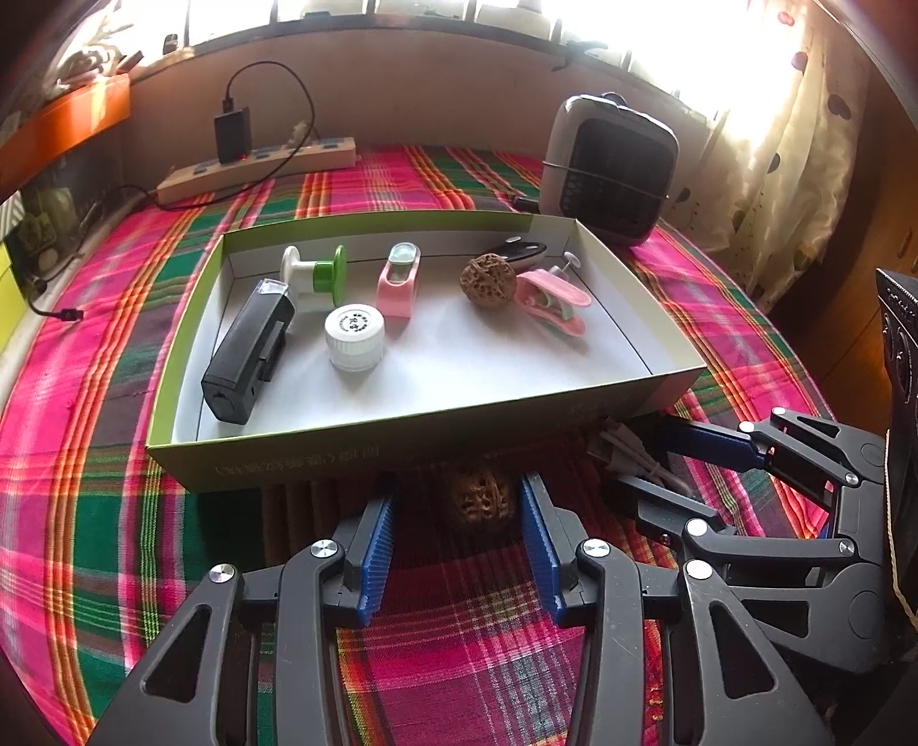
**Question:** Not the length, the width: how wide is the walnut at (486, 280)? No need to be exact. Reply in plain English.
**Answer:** The walnut at (486, 280) is approximately 3 centimeters in width.

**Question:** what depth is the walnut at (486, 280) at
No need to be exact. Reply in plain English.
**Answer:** The distance from the camera to the walnut at (486, 280) is 18 centimeters.

